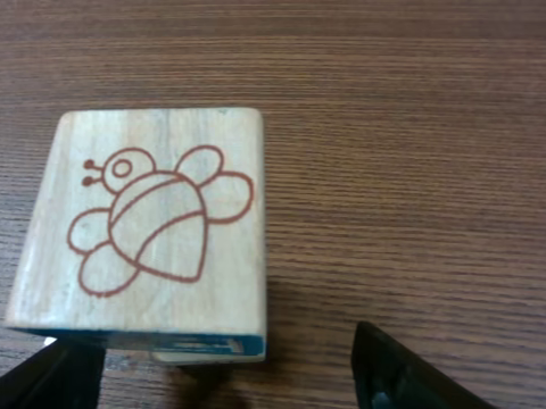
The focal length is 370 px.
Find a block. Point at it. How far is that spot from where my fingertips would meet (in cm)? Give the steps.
Where the fingertips would meet: pixel (229, 338), depth ≈ 9.5 cm
Block: pixel (140, 274), depth ≈ 4.6 cm
Forward = object depth − fingertip depth = 4.6 − 9.5 = -4.9 cm
Right of the fingertips ≈ -1.1 cm
Down from the fingertips ≈ -2.6 cm
Total distance = √(forward² + right² + down²) = √((-4.9)² + (-1.1)² + (-2.6)²) = 5.7 cm
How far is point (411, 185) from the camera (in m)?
0.144
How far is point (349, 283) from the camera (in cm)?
12.8
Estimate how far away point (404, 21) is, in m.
0.184
